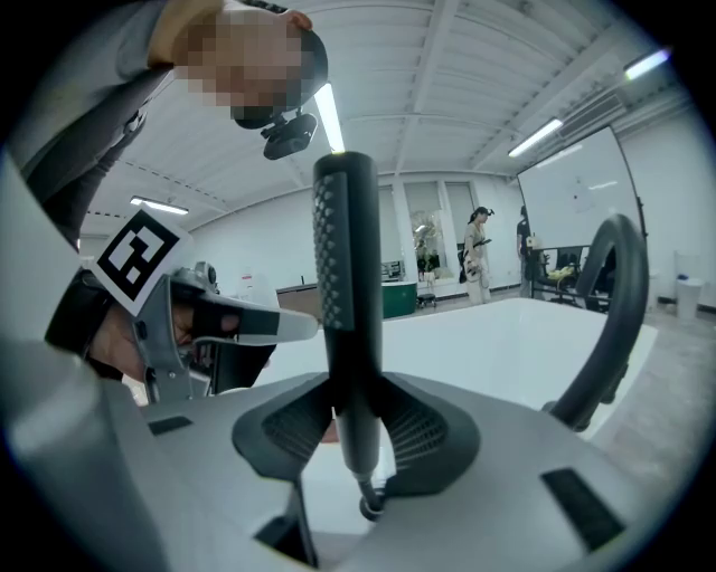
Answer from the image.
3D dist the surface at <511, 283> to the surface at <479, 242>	76.5 inches
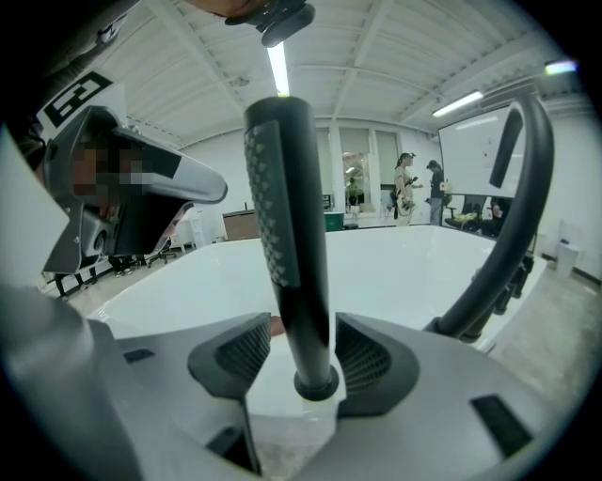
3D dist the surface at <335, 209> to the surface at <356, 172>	40.8 inches
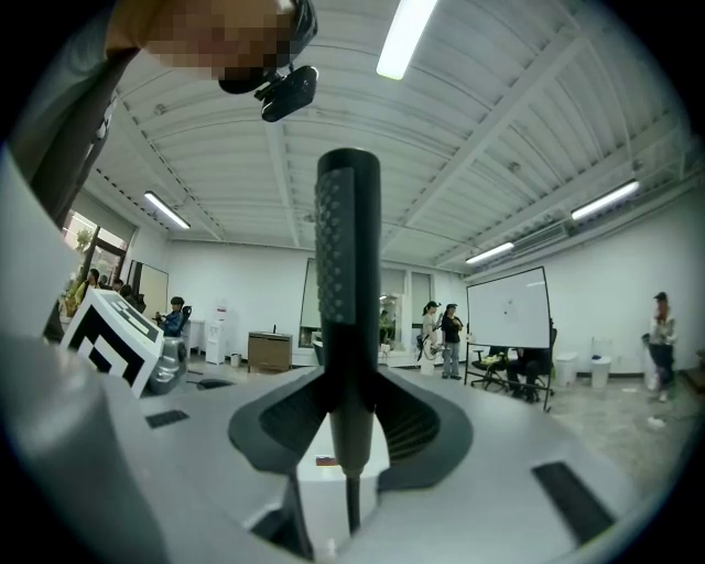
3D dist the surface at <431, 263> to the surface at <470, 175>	106.5 inches
